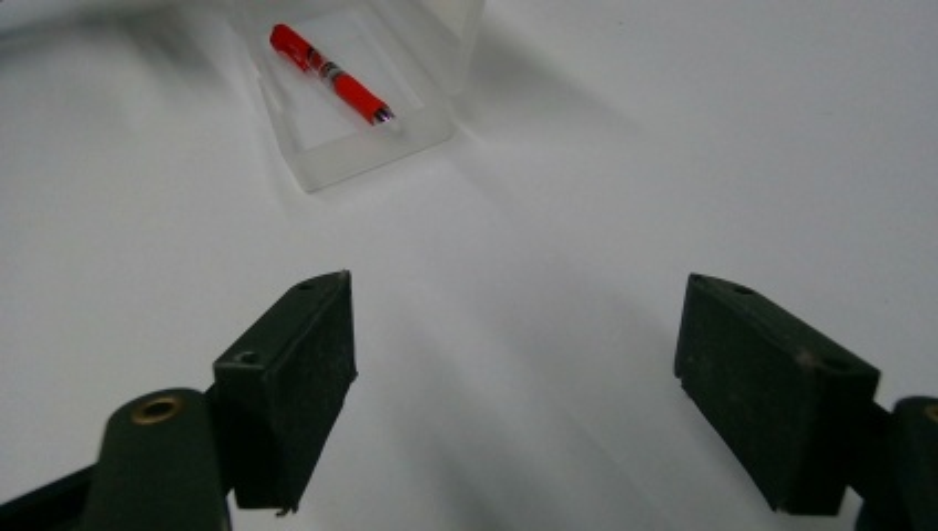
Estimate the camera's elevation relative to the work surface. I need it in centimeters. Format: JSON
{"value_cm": 13.1}
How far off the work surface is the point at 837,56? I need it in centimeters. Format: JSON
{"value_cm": 0.0}
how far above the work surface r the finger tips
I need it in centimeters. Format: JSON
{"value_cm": 3.6}
